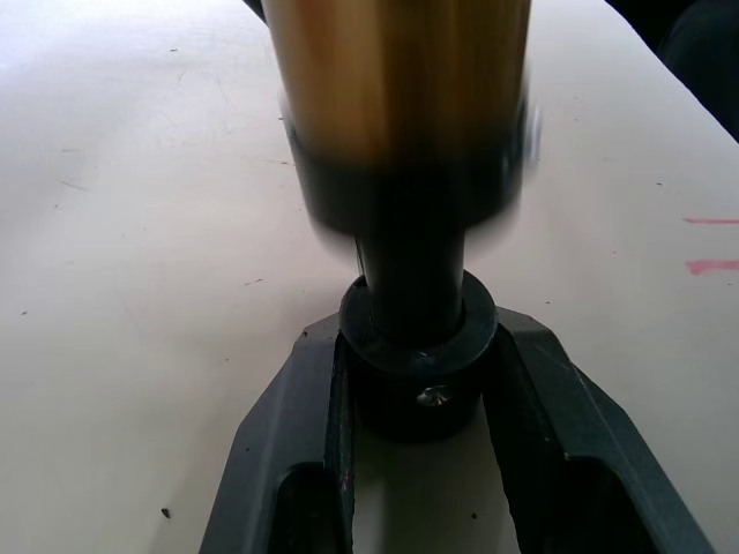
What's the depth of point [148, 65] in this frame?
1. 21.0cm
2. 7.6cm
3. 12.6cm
1
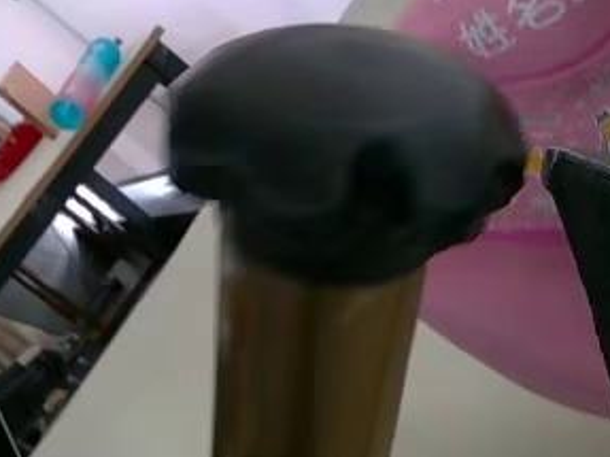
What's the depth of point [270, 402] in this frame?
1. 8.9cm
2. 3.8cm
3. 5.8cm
1
